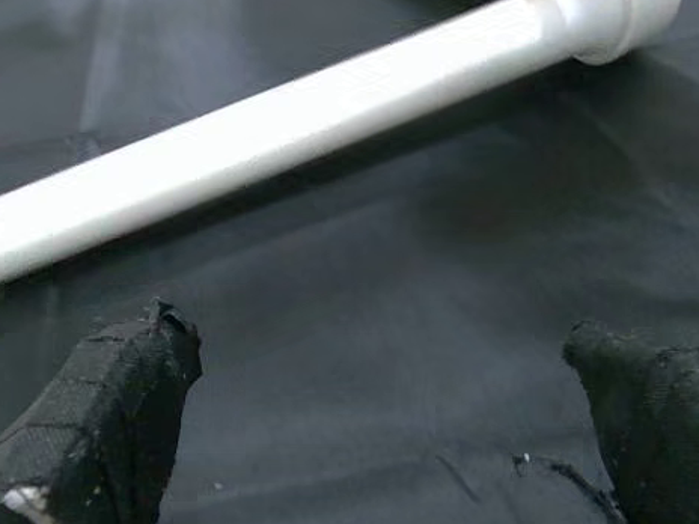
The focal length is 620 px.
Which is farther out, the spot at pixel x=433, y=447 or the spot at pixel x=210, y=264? The spot at pixel x=210, y=264 is more distant.
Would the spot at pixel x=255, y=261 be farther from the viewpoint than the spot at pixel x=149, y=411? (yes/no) Yes
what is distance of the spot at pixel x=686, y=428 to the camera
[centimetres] I'd say 7.5 cm.
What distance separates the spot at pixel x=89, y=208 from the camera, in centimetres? Roughly 26.8 cm.
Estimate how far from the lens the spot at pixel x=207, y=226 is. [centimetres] Somewhere near 29.3 cm.
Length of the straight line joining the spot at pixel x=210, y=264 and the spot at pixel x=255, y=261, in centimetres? The distance is about 2.1 cm.
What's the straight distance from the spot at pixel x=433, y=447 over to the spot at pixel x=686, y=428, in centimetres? Straight line: 15.2 cm.
